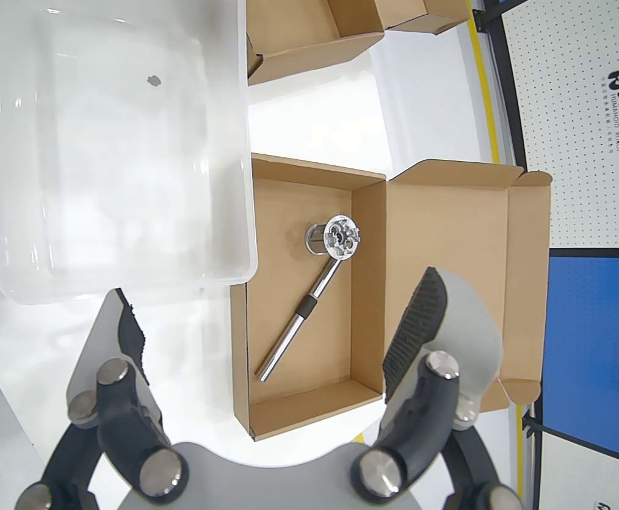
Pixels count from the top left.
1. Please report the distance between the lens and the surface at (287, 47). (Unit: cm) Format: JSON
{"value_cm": 39.4}
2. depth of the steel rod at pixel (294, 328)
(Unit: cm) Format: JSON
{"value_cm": 40.2}
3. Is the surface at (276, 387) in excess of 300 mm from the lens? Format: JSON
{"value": true}
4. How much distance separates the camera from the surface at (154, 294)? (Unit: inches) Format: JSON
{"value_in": 12.2}
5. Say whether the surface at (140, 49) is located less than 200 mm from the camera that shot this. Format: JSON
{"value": false}
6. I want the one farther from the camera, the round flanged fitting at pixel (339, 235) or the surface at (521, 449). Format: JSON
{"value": "surface at (521, 449)"}
